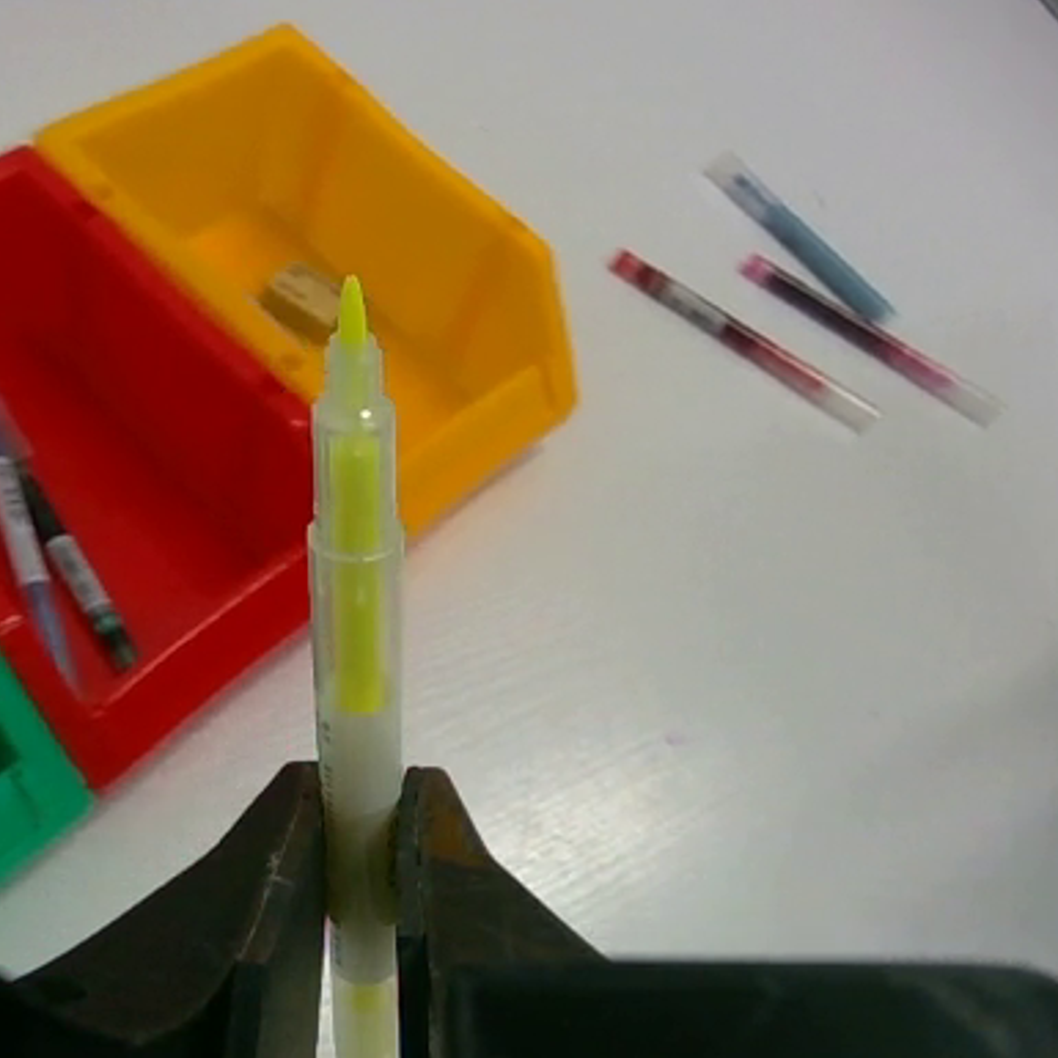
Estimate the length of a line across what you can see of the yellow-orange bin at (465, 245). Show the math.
Physical size ≈ 18.1 cm
Edges: (173, 75), (531, 440)
Apparent size = sqrt((531 - 173)^2 + (440 - 75)^2) = 511 px
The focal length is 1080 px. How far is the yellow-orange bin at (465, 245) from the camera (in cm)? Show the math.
Distance from the camera = focal length * physical size / apparent size = 1080 * 18.1 / 511 = 38.3 cm
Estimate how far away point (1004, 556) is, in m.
0.476
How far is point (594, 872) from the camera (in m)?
0.375
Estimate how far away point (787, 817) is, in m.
0.401
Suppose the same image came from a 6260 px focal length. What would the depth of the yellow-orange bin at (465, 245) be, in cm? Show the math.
Distance from the camera = focal length * physical size / apparent size = 6260 * 18.1 / 511 = 221.7 cm
